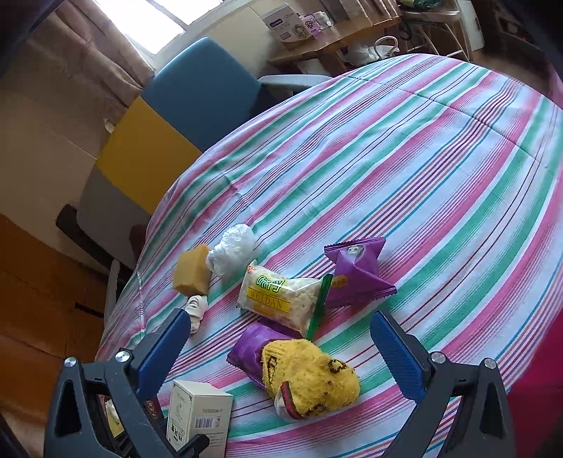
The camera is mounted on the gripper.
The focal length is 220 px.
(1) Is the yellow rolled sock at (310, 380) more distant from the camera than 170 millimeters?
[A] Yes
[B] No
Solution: [B] No
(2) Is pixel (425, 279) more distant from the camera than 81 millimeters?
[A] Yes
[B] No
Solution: [A] Yes
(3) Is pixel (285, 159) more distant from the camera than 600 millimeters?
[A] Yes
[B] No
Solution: [B] No
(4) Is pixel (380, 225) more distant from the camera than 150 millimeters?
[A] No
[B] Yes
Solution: [B] Yes
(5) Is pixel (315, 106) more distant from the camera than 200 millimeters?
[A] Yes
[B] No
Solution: [A] Yes
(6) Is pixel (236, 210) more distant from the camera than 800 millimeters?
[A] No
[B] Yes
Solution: [A] No
